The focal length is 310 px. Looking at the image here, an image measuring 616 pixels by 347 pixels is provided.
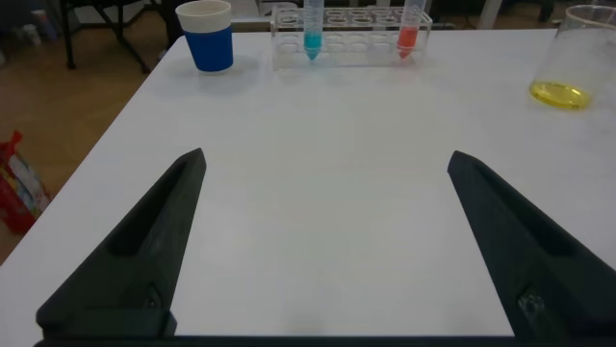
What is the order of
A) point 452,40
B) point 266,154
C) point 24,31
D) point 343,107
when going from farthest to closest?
point 24,31
point 452,40
point 343,107
point 266,154

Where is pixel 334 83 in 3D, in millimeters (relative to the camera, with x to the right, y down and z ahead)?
(47, -132, 461)

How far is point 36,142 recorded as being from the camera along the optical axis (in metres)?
1.55

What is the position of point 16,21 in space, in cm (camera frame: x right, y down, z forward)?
(-228.9, -120.6, 247.0)

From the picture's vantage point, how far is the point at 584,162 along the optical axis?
333mm

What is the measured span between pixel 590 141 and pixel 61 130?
2052 mm

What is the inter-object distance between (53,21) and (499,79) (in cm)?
331.3

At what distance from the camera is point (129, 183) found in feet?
1.03

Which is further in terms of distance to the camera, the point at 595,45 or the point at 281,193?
the point at 595,45

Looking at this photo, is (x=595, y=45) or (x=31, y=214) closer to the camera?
(x=595, y=45)

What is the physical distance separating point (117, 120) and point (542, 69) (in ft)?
1.84

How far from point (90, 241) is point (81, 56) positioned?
267.5 centimetres

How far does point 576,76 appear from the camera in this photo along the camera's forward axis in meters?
0.38

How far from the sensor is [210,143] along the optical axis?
0.36 m

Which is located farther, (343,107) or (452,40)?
(452,40)

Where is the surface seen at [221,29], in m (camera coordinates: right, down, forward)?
(-0.115, -0.204, 0.441)

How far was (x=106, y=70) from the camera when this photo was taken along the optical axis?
2.12 meters

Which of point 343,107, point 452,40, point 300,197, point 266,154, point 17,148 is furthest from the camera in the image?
point 17,148

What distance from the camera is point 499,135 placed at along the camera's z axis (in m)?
0.37

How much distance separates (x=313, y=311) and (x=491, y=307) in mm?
128

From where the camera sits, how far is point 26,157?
4.810ft

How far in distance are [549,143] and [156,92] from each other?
1.681 feet

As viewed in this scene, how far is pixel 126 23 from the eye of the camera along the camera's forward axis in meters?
2.78
